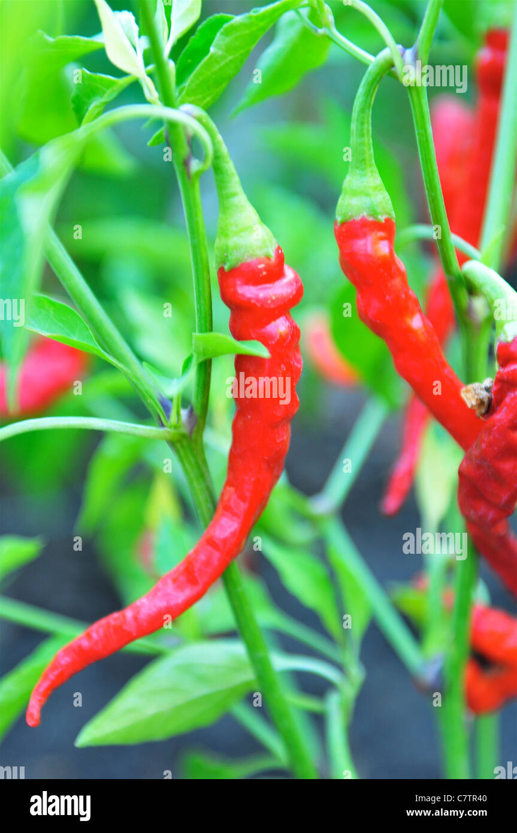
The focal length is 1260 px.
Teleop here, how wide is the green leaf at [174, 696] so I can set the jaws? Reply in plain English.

That'd be about 2.1 centimetres.

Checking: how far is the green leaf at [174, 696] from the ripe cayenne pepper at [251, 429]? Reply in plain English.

Approximately 9.1 centimetres.

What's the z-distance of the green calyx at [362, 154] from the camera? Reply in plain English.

The green calyx at [362, 154] sits about 27.0 centimetres away.

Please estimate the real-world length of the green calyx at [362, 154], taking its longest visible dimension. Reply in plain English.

It's about 3.6 centimetres long.

